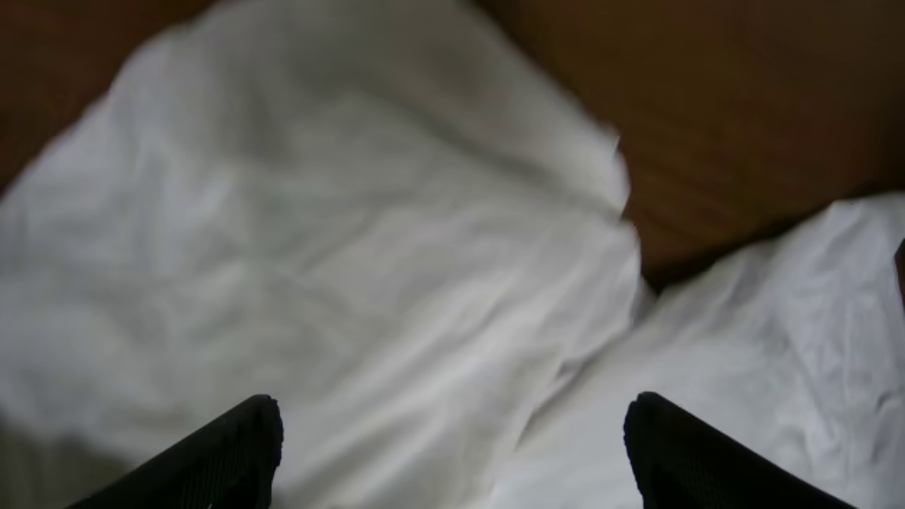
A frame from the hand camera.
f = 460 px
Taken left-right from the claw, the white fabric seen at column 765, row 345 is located 191 millimetres right.
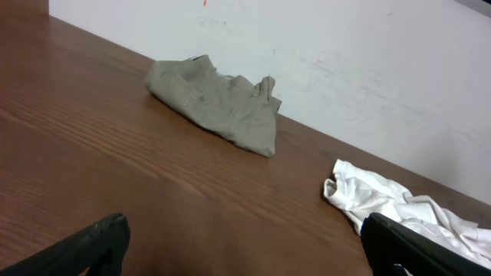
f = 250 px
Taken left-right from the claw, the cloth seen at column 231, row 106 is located 30 millimetres left.
